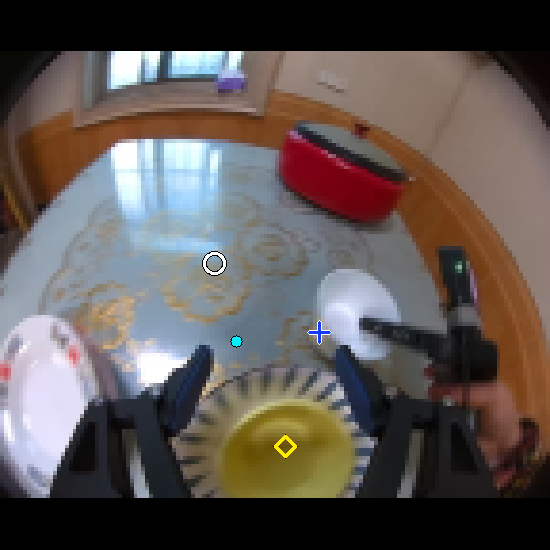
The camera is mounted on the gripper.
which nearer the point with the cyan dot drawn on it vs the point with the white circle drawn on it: the point with the cyan dot drawn on it
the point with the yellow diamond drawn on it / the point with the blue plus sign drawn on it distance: 0.13 metres
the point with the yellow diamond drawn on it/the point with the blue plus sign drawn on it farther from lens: the point with the blue plus sign drawn on it
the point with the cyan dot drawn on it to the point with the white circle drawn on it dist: 0.11 metres
